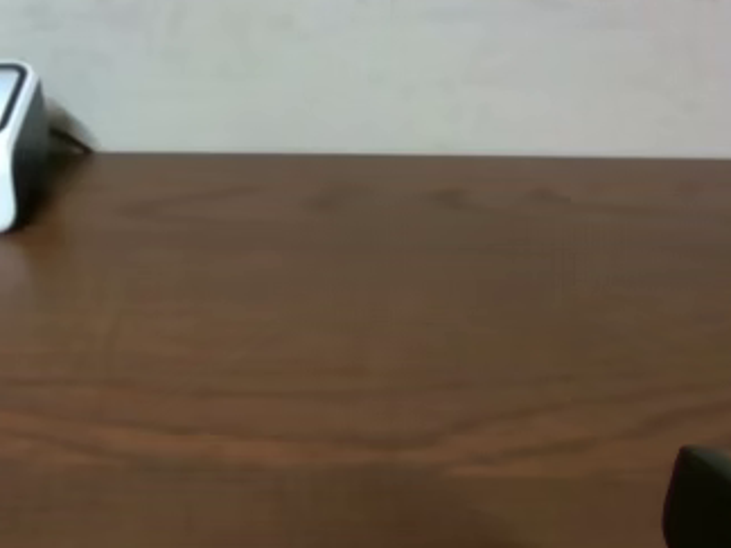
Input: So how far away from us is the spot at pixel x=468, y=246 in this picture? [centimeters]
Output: Roughly 48.9 centimeters
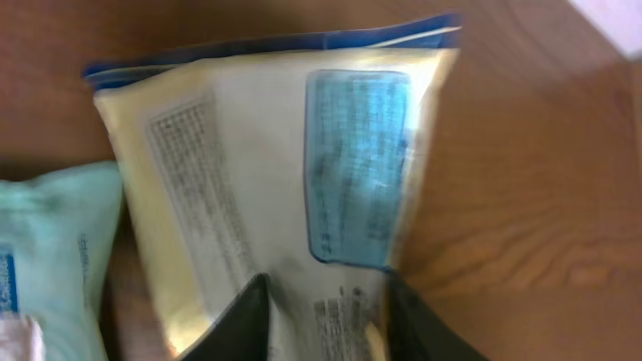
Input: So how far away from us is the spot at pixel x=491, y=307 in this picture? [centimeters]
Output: Roughly 25.6 centimeters
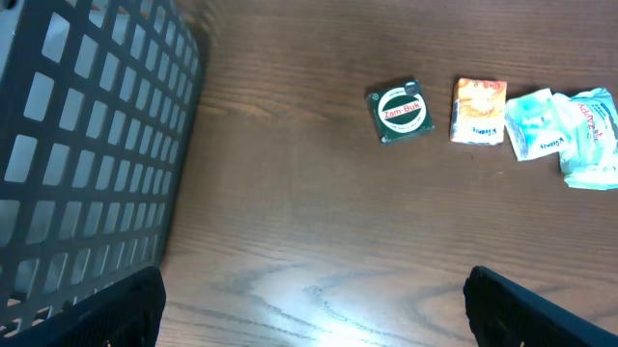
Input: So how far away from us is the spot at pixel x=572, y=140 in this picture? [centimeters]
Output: Roughly 34.7 centimeters
